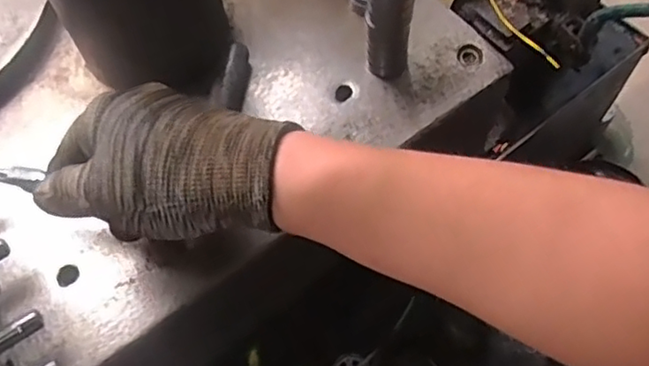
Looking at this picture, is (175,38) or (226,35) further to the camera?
(226,35)

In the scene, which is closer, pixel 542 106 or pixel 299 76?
pixel 299 76

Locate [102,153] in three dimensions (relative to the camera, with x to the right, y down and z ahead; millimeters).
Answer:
(-108, -15, 304)

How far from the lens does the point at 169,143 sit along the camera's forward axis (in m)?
0.305

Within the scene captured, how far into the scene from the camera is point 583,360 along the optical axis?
0.314m

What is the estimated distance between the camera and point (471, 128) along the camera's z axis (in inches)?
19.08

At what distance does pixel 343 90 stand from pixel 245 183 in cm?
18.8

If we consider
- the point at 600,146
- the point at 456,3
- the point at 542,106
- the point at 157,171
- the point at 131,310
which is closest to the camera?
the point at 157,171

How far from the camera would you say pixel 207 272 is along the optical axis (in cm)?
40.6

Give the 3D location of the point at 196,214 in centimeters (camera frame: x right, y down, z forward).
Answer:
(-6.2, 1.5, 30.4)

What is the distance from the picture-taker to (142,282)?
403 millimetres

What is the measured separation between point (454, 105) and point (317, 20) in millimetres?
133

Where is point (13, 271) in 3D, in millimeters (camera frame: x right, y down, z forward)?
(-199, 57, 407)

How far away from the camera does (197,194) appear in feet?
0.985

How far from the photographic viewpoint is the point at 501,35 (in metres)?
0.595

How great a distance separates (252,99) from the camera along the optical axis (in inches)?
18.05

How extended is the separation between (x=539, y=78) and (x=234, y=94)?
1.235 feet

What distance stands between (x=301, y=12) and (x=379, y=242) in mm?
257

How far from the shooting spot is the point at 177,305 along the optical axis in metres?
0.400

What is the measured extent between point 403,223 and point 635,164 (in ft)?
2.425

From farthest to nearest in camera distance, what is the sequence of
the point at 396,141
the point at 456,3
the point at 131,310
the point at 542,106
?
the point at 542,106
the point at 456,3
the point at 396,141
the point at 131,310

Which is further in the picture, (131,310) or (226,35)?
(226,35)

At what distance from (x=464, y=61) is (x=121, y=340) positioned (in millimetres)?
312
